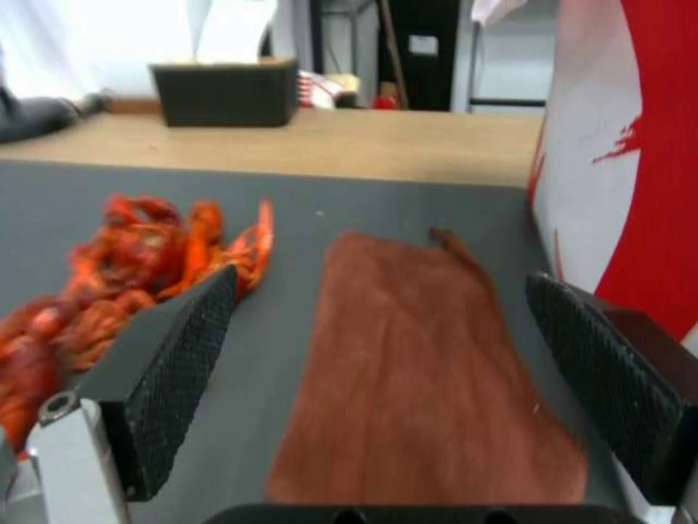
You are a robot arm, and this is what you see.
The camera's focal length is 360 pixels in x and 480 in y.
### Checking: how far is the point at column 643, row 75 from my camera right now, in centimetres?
roughly 17.5 centimetres

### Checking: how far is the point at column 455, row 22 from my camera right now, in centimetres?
roughly 237.6 centimetres

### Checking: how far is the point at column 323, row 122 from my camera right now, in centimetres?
roughly 63.8 centimetres

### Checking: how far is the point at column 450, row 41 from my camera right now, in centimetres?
roughly 243.9 centimetres

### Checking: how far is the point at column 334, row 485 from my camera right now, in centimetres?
roughly 17.6 centimetres

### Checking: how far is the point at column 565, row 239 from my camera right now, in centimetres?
roughly 25.2 centimetres

